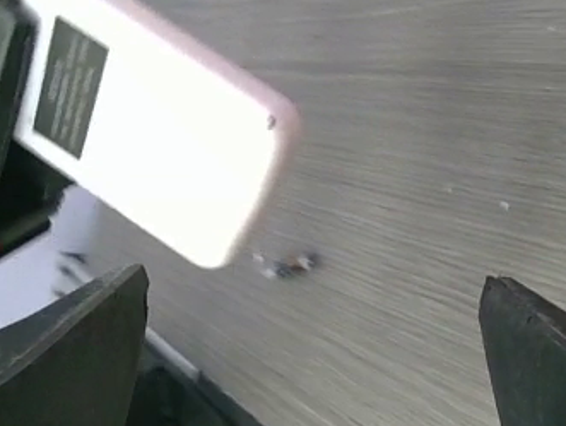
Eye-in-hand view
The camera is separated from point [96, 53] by 171 millimetres.
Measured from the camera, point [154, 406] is 496 millimetres away.
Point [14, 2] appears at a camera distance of 173 millimetres.
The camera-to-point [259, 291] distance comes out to 446 millimetres.
